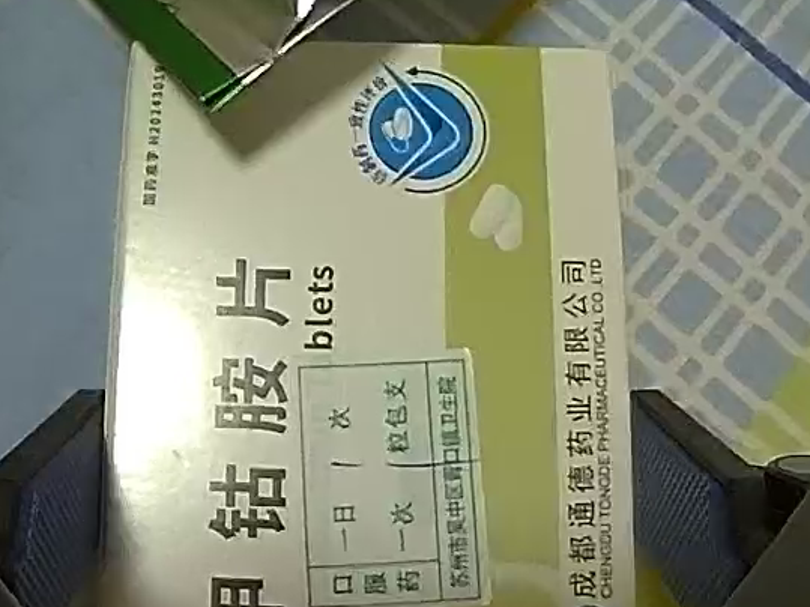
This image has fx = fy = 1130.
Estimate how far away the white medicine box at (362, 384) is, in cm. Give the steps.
Real size ≈ 6.4 cm
Edge pixels: (107, 379), (628, 390)
Size in pixels = √((628 − 107)² + (390 − 379)²) = 521 px
Depth = focal length × real size ÷ size in pixels = 1130 × 6.4 ÷ 521 = 13.9 cm
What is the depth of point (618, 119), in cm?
18.8
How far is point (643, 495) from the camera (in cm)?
12.8
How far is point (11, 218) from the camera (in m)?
0.178
